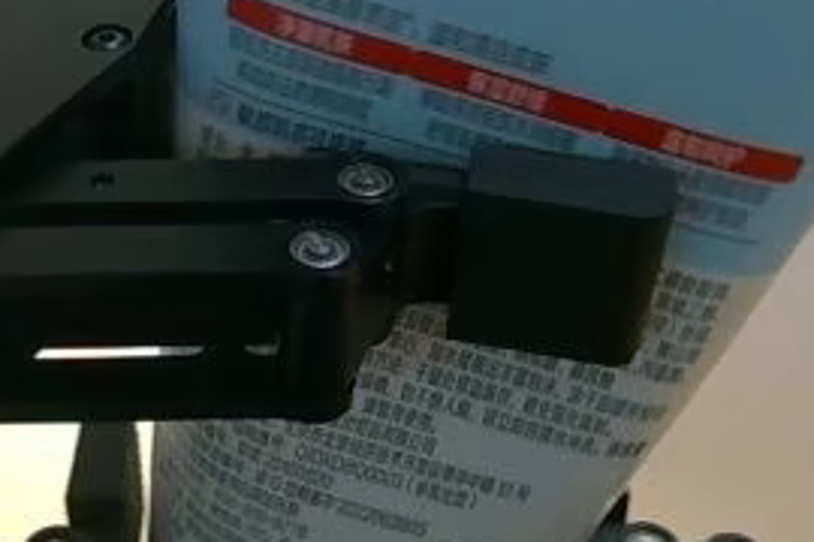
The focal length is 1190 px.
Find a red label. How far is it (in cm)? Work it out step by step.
Position in the image: (287, 25)
Edge pixels: (226, 6), (796, 174)
Size in pixels = √((796 - 226)² + (174 - 6)²) = 594 px
True size ≈ 4.8 cm
Depth = focal length · true size / size in pixels = 1190 · 4.8 / 594 = 9.6 cm
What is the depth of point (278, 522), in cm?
14.0
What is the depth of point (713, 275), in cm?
10.0
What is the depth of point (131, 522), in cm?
15.5
